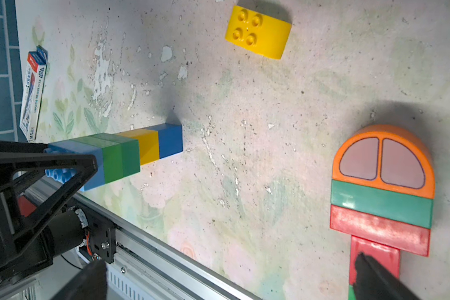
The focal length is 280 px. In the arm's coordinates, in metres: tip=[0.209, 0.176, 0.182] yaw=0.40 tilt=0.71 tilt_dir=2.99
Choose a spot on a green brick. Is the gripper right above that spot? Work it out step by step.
Green brick: pixel (406, 208)
Where the gripper would land: (335, 168)
Error right in the picture ≈ 0.045 m
Error up in the picture ≈ -0.016 m
Picture right, in the arm's axes = (cos(yaw), sin(yaw)) = (cos(0.40), sin(0.40)) = (0.921, 0.389)
Picture up, in the arm's axes = (-sin(yaw), cos(yaw)) = (-0.389, 0.921)
Move = error right × picture right + error up × picture up = 0.045 × (0.921, 0.389) + (-0.016) × (-0.389, 0.921) = (0.048, 0.003) m
New position = tip + move = (0.209, 0.176) + (0.048, 0.003) = (0.257, 0.179) m
Distance to move = √(0.048² + 0.003²) = 0.048 m
Lined up (within 0.02 m)? 0.048 ≥ 0.02, so no
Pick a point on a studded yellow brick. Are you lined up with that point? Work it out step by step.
Studded yellow brick: pixel (257, 31)
Where the gripper would land: (335, 168)
Error right in the picture ≈ -0.076 m
Error up in the picture ≈ 0.100 m
Picture right, in the arm's axes = (cos(yaw), sin(yaw)) = (cos(0.40), sin(0.40)) = (0.921, 0.389)
Picture up, in the arm's axes = (-sin(yaw), cos(yaw)) = (-0.389, 0.921)
Move = error right × picture right + error up × picture up = -0.076 × (0.921, 0.389) + 0.100 × (-0.389, 0.921) = (-0.109, 0.063) m
New position = tip + move = (0.209, 0.176) + (-0.109, 0.063) = (0.100, 0.239) m
Distance to move = √((-0.109)² + 0.063²) = 0.126 m
Lined up (within 0.02 m)? 0.126 ≥ 0.02, so no
